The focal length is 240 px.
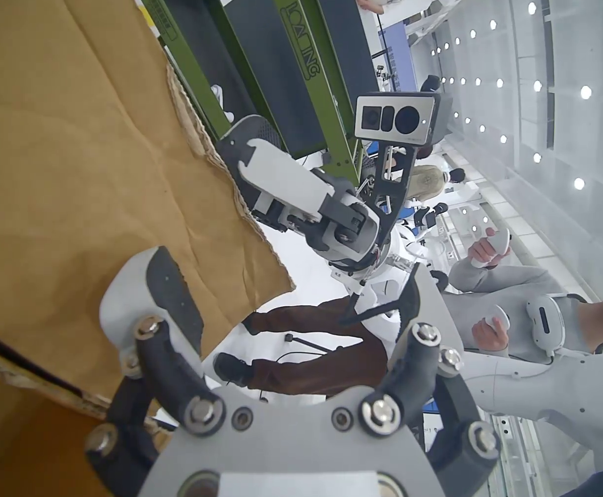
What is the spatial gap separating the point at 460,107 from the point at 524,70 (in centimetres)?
218.9

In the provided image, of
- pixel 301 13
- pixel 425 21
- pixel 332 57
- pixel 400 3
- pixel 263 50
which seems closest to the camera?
pixel 301 13

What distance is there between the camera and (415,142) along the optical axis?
173 mm

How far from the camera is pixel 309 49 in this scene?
0.560 metres

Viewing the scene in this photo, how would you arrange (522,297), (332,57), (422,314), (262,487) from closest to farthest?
(262,487), (422,314), (522,297), (332,57)

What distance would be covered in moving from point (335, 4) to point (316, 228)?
1.170 m

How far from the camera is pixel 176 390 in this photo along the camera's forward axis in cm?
6.3

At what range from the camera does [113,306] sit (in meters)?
0.077

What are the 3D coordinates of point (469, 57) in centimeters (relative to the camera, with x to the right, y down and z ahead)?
(385.6, -437.1, 514.0)

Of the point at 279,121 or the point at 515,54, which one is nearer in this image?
the point at 279,121

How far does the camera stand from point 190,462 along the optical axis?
0.167 ft

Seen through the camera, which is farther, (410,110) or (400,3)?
(400,3)

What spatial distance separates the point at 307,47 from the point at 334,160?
284 mm

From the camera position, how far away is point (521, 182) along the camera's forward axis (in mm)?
5067

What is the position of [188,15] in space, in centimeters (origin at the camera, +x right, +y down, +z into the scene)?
(-34.4, -71.2, 67.0)

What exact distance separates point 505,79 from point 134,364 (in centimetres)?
708.3

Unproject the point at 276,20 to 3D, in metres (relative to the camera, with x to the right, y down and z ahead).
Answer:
(-0.103, -0.955, 0.948)

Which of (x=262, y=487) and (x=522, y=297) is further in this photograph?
(x=522, y=297)

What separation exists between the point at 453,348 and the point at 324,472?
2.48 inches

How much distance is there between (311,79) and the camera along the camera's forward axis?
0.596 metres

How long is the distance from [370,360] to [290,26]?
1.001m

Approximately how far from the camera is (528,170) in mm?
4915

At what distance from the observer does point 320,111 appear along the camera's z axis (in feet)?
2.094
